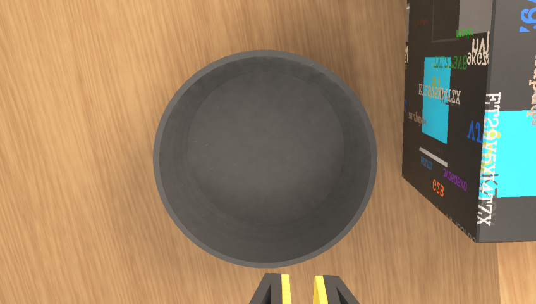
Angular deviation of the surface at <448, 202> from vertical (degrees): 0 degrees
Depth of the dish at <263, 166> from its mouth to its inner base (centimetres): 3.3 cm
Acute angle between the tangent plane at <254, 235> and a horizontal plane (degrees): 70 degrees
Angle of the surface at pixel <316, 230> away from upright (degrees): 13 degrees
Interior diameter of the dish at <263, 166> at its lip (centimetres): 10.3 cm
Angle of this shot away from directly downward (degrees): 12 degrees
